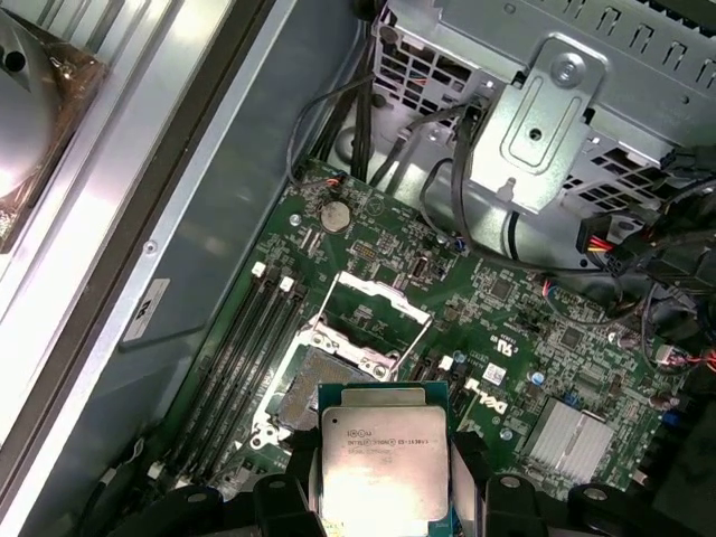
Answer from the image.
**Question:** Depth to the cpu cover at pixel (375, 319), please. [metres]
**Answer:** 0.302

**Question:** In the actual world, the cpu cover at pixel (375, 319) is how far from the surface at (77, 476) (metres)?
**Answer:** 0.187

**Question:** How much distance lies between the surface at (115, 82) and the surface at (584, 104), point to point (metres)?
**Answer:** 0.314

